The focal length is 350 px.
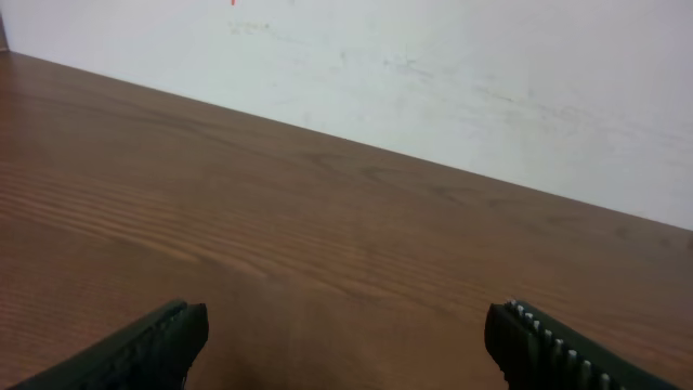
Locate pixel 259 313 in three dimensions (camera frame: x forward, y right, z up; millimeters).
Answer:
(285, -73, -96)

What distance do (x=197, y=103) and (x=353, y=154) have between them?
0.28 meters

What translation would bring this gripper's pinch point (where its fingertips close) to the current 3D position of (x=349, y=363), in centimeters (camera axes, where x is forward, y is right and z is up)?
(17.3, 0.1, -9.5)

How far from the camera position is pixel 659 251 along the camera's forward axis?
57.0 cm

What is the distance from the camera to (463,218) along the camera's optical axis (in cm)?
49.6

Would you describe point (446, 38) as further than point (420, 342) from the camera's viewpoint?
Yes

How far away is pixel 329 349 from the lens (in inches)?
10.83

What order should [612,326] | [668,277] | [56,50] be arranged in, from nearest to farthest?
1. [612,326]
2. [668,277]
3. [56,50]

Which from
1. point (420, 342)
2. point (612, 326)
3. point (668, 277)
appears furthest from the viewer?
point (668, 277)

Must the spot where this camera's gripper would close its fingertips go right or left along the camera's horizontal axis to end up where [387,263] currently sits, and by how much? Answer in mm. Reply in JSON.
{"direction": "right", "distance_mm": 41}

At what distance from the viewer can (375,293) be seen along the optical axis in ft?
1.10

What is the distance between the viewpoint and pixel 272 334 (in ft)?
0.90

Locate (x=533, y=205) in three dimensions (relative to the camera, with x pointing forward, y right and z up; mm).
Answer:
(595, 313, -17)

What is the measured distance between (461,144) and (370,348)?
43.2 cm

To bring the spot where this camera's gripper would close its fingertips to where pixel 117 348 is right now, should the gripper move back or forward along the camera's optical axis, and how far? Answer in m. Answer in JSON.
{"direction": "back", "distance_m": 0.030}

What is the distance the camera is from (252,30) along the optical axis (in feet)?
1.76

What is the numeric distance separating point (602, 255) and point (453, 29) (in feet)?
1.31

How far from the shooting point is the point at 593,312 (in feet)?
1.30

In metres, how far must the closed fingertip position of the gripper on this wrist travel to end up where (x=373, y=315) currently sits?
0.23

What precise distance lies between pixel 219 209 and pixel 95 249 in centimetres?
11.6

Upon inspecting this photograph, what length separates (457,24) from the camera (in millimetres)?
519

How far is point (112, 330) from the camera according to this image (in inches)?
9.55

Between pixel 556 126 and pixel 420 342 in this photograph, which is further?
pixel 556 126

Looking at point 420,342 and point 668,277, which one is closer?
point 420,342

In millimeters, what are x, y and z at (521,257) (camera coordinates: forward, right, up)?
(452, 222, -80)

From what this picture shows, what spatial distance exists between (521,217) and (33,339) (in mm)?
573

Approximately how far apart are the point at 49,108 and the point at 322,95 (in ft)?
1.23
